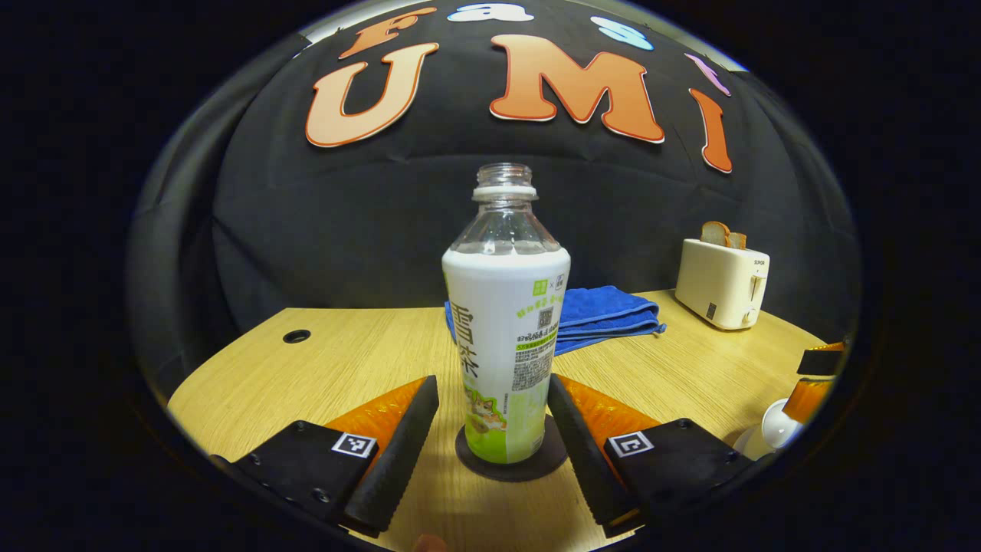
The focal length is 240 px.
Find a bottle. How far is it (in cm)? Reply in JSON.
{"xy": [506, 259], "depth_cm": 8.6}
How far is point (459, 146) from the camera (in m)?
0.356
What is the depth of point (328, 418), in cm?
16.3
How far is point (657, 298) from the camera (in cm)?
43.5
